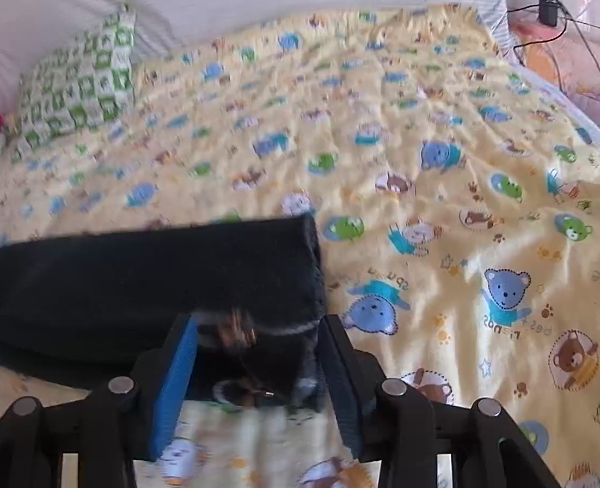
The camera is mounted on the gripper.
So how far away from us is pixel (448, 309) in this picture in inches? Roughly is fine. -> 6 inches
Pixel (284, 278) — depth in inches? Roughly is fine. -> 6 inches
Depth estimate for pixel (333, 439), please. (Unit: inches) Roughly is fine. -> 5 inches
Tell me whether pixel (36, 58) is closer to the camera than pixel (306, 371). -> nope
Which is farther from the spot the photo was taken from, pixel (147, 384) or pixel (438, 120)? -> pixel (438, 120)
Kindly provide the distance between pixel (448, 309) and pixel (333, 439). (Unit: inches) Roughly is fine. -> 3 inches
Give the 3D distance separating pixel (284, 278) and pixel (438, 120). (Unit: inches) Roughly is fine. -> 8 inches
